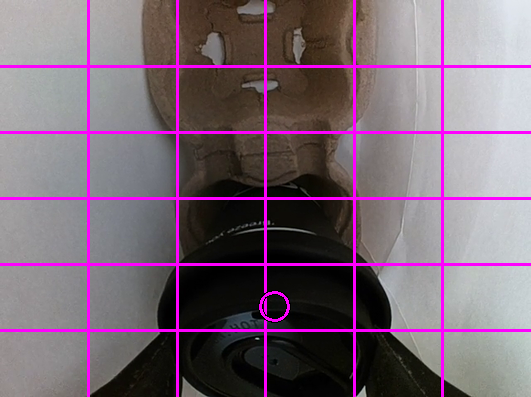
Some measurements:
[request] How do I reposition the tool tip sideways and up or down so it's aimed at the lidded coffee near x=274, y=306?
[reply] Left by 0.000 metres, up by 0.033 metres.
